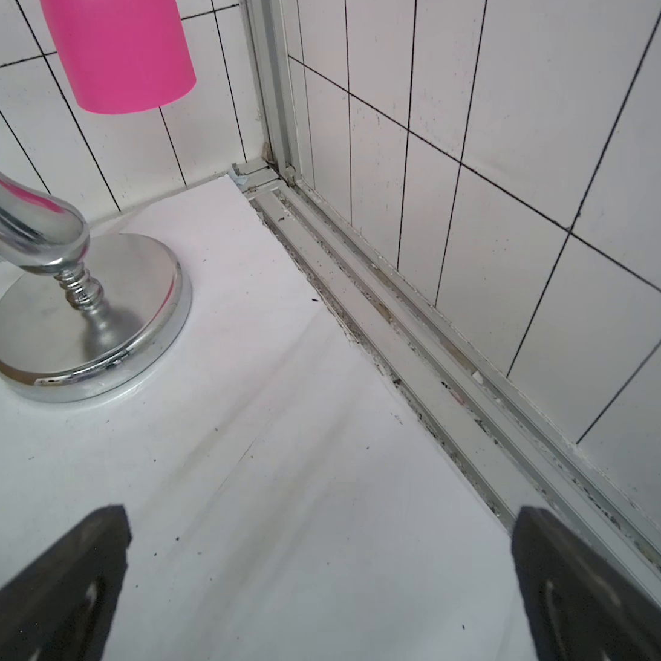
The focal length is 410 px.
Is the stand located at (88, 319) to the gripper's left or to its right? Answer in a sentence. For alignment with the stand located at (88, 319), the direction of travel is left.
Is the stand located at (88, 319) beyond where the jaws end up after a 100 mm advance along their pointing direction? Yes.
